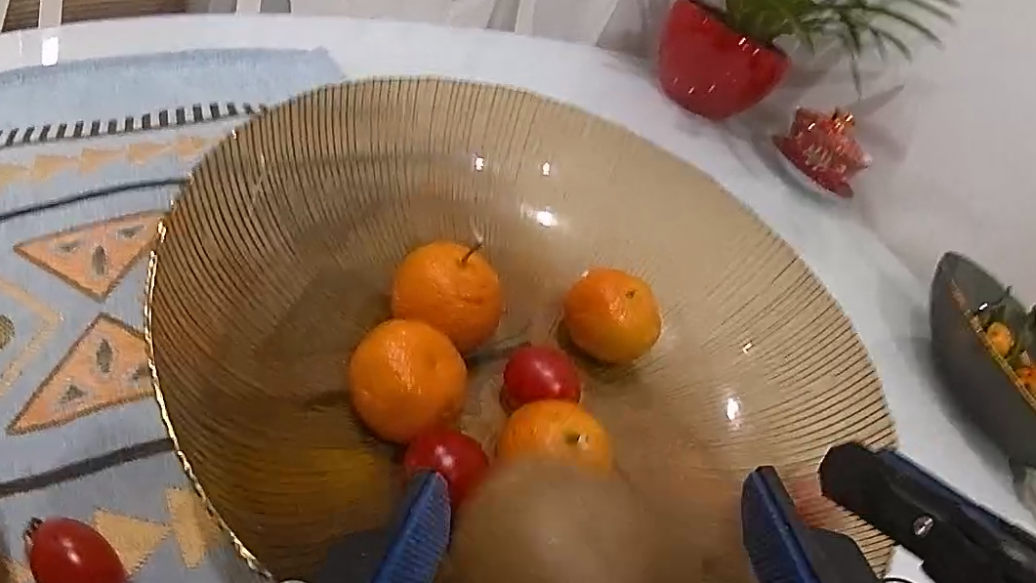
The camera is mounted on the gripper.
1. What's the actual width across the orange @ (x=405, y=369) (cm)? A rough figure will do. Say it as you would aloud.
four centimetres
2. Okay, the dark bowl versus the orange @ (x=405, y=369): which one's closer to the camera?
the orange
